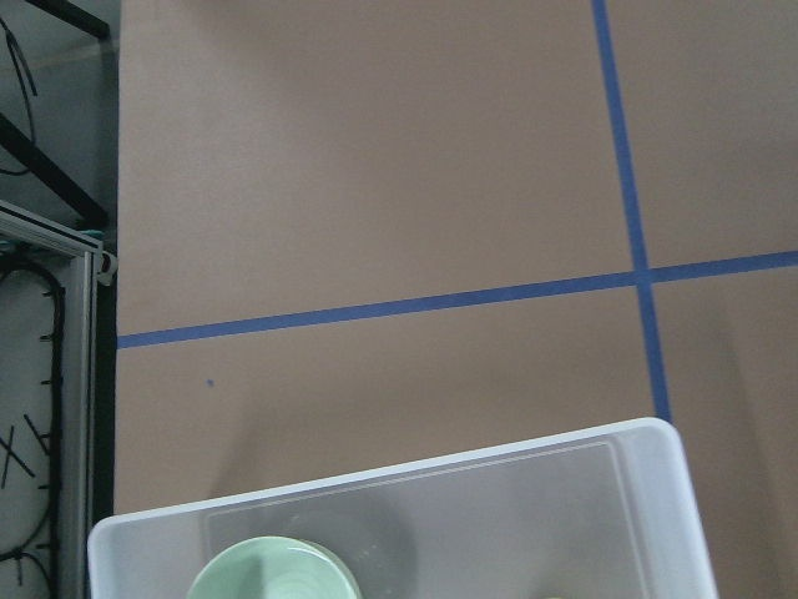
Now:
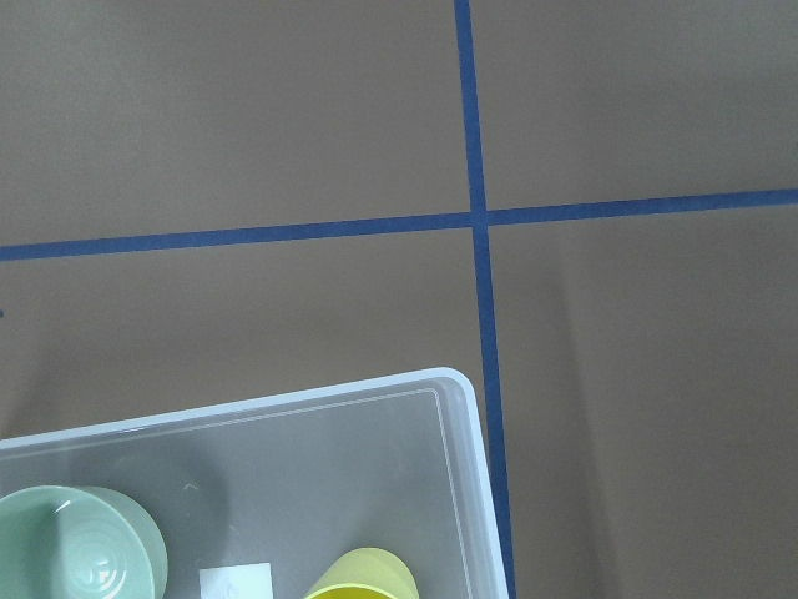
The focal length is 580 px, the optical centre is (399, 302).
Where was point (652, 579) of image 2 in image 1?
out of view
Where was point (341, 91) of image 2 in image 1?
[500, 172]
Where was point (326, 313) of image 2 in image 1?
[499, 372]
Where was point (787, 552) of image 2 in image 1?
out of view
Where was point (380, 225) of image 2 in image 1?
[545, 288]
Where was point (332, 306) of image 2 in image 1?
[504, 365]
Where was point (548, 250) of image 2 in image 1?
[713, 304]
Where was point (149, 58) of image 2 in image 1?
[331, 156]
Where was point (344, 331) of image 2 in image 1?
[518, 388]
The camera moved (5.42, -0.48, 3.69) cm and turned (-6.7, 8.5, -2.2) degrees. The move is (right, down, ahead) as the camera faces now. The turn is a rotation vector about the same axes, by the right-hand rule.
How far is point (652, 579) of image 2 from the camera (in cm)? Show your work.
Match in image 1: out of view, so can't triangulate
Estimated depth ≈ 34.9 cm
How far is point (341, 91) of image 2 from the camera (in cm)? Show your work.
Match in image 1: (500, 172)
Lens distortion: small
Without the rotation = (500, 172) rotated by (6.7, -8.5, 2.2) degrees = (421, 104)
Parallax in x = 421 - 341 = 80 px
Pixels from centre = 421 - 399 = 22 px
Depth = (focal length × move right - pixels from centre × move ahead) / parallax = (580 × 5.42 - 22 × 3.69) / 80 = (3143.6 - 81.18) / 80 = 3062.42 / 80 = 38.3 cm
